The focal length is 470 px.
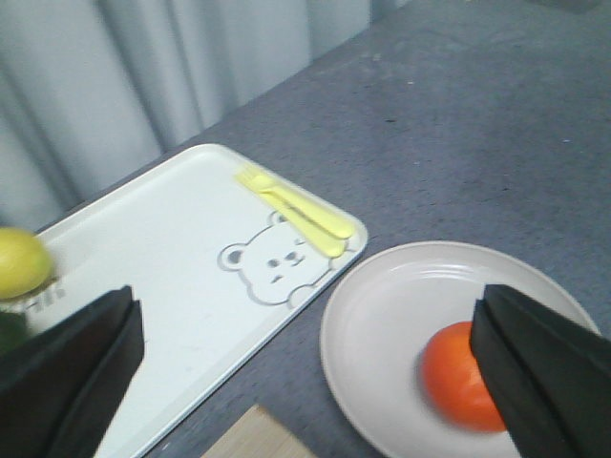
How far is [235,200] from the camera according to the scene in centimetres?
50.7

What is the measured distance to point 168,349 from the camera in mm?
379

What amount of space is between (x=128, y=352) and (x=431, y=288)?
0.339 m

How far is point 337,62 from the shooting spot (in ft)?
2.412

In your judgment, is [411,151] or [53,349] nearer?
[53,349]

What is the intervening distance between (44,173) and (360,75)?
1.438 ft

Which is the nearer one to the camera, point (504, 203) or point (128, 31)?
point (504, 203)

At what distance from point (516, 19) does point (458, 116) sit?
32.1 cm

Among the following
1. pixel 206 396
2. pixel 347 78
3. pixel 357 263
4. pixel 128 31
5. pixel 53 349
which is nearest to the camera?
pixel 53 349

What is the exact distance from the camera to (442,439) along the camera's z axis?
0.312m

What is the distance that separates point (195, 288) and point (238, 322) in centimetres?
5.9

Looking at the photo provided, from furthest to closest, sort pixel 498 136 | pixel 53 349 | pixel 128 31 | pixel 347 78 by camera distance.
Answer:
pixel 347 78, pixel 498 136, pixel 128 31, pixel 53 349

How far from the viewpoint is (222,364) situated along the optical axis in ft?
1.182

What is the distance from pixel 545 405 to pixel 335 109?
58.4cm

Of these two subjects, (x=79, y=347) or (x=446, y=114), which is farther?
(x=446, y=114)

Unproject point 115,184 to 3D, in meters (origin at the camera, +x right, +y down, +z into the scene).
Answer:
(-0.224, -0.027, 0.552)

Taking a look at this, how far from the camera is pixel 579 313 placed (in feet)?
1.124

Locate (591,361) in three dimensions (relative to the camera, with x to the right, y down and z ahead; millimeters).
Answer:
(40, 22, 66)

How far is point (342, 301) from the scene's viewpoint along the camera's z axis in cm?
37.9

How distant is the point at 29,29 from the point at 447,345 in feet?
1.456

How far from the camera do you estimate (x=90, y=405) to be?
0.078 m

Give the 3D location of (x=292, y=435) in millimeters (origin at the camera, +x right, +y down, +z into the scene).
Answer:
(-9, 157, 325)

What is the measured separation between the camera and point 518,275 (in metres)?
0.380
